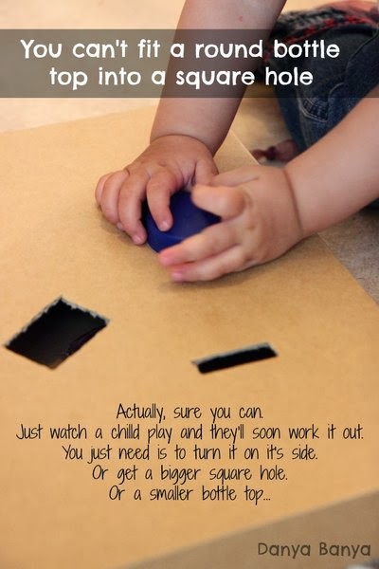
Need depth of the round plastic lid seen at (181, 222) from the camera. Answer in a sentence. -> In this image, the depth of the round plastic lid seen at (181, 222) is roughly 80.9 cm.
